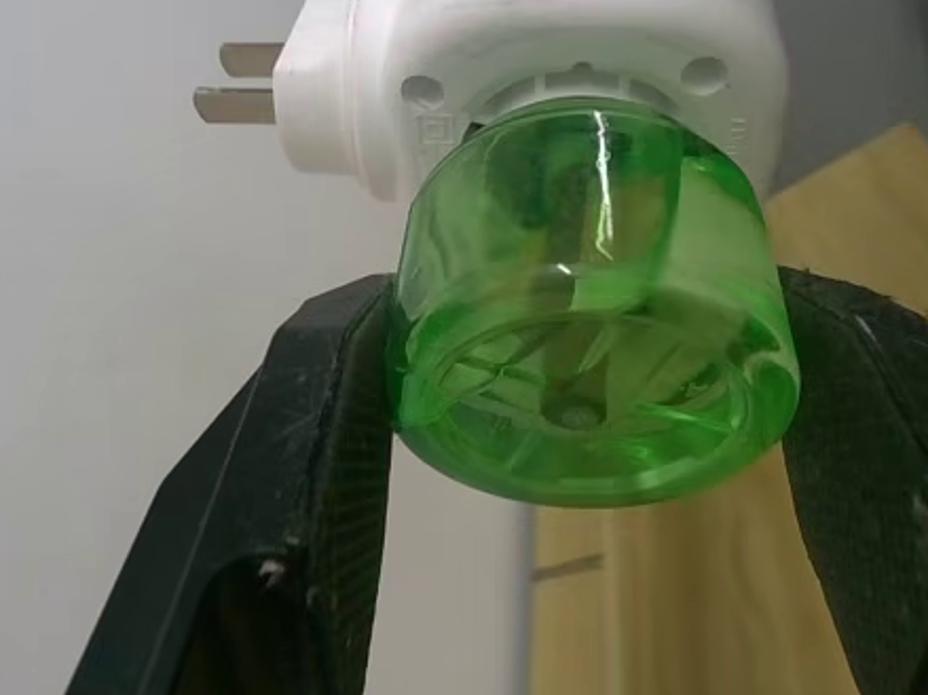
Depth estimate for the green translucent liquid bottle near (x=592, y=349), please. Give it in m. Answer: 0.08 m
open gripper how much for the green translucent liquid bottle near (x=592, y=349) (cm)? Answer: 4 cm
